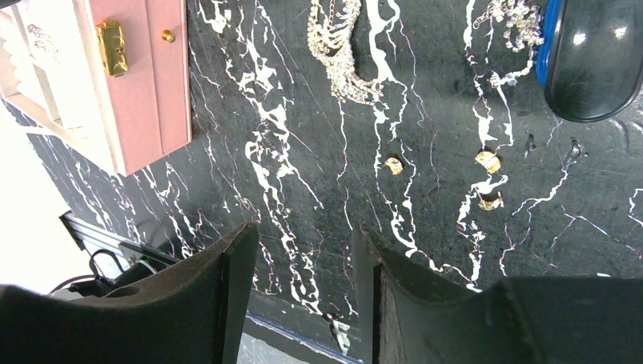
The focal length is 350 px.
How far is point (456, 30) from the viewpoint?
0.19 meters

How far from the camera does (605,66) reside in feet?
0.37

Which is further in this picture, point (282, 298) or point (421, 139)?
point (282, 298)

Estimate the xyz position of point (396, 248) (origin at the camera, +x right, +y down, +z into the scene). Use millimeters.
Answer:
(62, 55, 286)

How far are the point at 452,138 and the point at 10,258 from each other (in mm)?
861

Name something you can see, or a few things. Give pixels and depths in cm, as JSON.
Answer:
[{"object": "table", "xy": [300, 114], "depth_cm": 26.9}]

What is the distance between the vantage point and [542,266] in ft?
0.74

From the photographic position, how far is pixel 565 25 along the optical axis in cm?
11.6

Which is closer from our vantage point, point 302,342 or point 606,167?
point 606,167

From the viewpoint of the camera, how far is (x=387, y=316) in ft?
0.24

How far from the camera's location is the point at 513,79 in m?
0.18

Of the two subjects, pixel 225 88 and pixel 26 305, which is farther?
pixel 225 88

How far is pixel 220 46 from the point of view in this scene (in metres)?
0.28

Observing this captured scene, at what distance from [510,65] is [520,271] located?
0.14 meters

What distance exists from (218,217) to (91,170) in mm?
278

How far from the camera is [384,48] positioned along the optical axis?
8.29 inches

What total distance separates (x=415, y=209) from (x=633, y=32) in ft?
0.54

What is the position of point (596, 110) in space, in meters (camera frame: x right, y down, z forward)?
(0.096, -0.025, 0.120)
